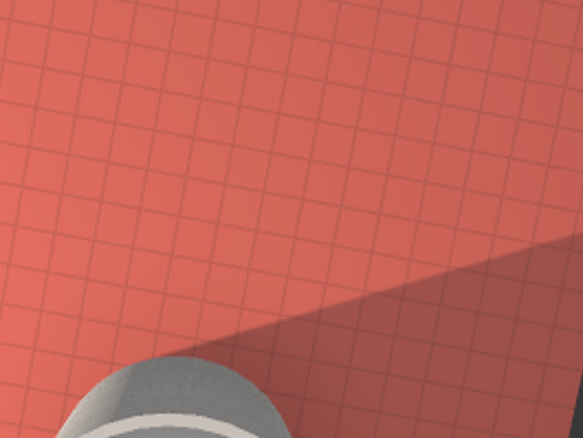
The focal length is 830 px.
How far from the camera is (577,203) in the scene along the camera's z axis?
292mm

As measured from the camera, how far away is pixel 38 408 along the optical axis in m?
0.269

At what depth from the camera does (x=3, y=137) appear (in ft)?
0.884

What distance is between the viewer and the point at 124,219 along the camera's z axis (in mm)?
274

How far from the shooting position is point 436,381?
0.286m

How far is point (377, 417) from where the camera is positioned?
283 millimetres

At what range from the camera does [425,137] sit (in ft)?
0.940

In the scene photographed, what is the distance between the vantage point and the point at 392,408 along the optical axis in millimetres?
284
